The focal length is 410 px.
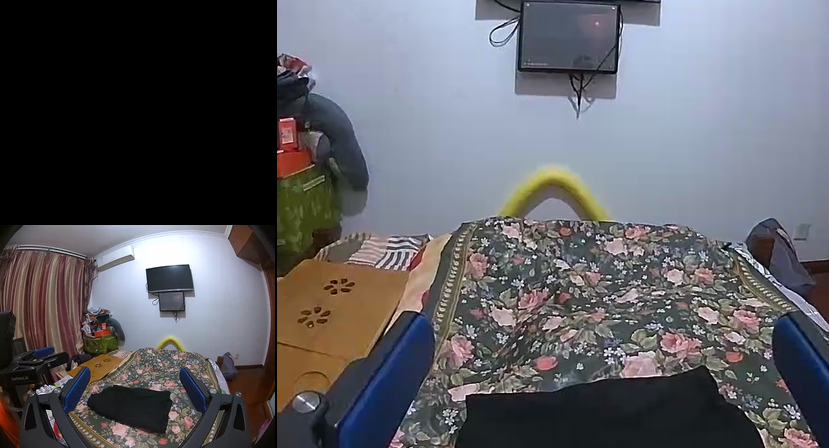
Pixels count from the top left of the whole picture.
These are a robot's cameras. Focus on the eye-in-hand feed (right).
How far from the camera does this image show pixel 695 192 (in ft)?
5.900

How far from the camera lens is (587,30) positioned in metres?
1.485

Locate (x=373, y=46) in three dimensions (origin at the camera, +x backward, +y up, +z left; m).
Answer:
(-1.574, 0.753, 0.812)

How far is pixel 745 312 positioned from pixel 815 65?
158.3 centimetres

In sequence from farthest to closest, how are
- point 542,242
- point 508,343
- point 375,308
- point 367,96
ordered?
point 367,96 → point 542,242 → point 375,308 → point 508,343

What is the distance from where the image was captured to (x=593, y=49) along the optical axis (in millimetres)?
1510

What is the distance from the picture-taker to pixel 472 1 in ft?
4.982

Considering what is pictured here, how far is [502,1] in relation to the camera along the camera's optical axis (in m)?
1.513

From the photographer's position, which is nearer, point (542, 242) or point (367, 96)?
point (542, 242)

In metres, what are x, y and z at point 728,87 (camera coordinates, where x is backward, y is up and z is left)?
(-1.629, 0.602, -0.765)

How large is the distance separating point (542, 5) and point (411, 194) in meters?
0.986

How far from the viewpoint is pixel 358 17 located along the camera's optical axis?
1.526 m

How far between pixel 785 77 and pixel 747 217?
70.4 centimetres

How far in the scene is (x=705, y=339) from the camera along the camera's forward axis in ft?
1.865

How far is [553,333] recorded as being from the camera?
0.631 metres

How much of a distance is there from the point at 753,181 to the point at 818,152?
402 millimetres

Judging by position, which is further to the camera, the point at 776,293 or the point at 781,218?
the point at 781,218
